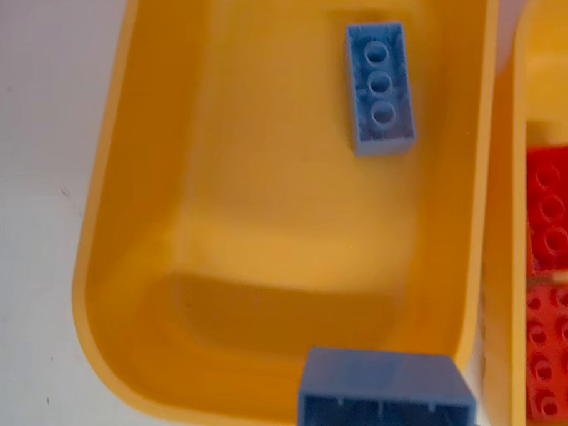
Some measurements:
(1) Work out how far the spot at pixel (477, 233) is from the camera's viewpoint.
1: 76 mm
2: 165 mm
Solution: 2: 165 mm
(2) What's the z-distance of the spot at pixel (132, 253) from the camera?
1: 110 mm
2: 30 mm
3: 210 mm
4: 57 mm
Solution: 3: 210 mm
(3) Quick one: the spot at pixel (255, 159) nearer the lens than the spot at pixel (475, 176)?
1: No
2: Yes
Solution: 1: No
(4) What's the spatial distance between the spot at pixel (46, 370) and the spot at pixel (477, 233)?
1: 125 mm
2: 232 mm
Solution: 2: 232 mm
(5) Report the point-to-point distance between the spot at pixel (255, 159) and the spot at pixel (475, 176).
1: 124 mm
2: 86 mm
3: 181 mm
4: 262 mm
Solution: 1: 124 mm
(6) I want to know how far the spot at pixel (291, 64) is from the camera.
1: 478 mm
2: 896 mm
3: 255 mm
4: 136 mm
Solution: 3: 255 mm
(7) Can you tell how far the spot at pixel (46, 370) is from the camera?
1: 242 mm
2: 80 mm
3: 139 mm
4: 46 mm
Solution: 1: 242 mm
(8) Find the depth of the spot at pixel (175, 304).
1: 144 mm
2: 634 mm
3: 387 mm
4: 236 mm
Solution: 4: 236 mm
